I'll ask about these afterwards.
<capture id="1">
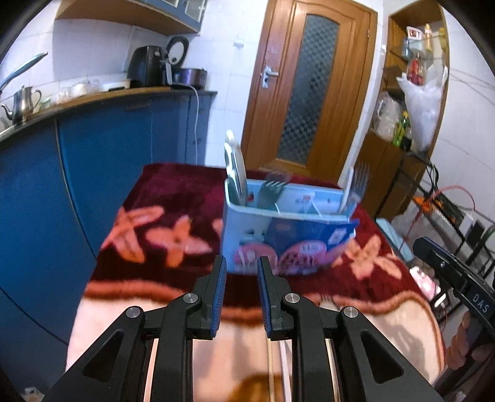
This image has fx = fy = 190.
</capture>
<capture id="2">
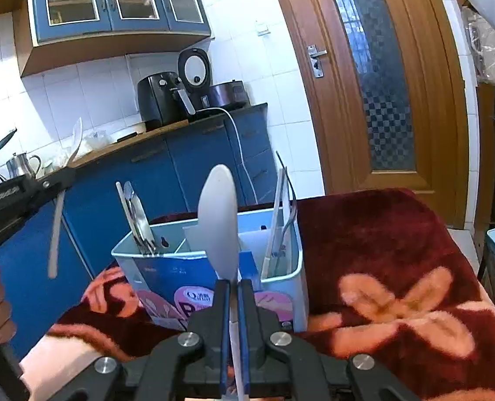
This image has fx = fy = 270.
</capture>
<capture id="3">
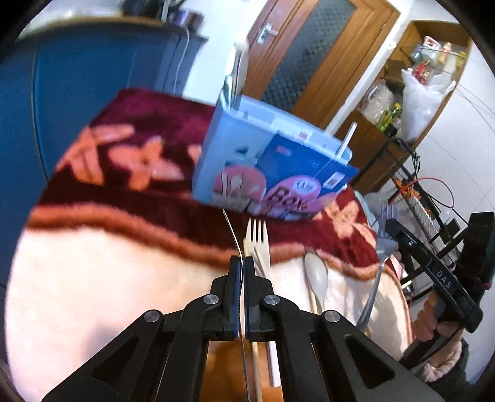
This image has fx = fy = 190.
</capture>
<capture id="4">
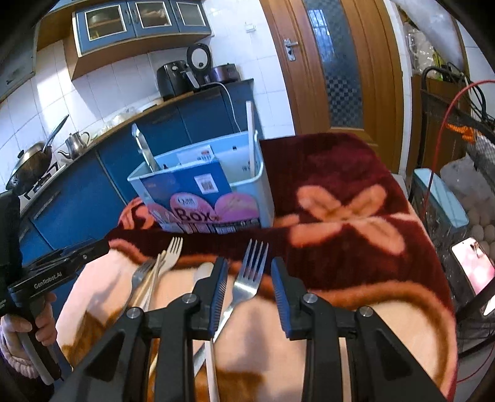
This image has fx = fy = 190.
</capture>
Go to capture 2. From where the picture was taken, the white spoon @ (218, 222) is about 11 cm away.
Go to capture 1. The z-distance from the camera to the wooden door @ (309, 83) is 109 cm.
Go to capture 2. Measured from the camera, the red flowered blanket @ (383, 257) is 30 cm away.
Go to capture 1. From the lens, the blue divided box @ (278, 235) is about 20 cm away.
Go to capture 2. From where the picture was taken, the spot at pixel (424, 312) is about 22 cm away.
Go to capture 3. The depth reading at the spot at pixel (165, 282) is 13 cm.
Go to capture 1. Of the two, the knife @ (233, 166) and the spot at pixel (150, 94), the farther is the spot at pixel (150, 94).
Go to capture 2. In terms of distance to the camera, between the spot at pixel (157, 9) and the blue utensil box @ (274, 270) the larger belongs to the spot at pixel (157, 9).
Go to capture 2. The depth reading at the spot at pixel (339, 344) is 20 cm.
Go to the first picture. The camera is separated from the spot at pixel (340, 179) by 145 cm.
